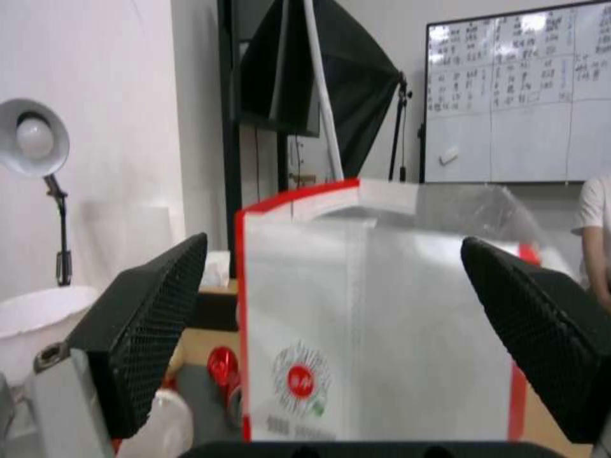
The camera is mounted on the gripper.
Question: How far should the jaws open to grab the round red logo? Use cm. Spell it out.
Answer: two centimetres

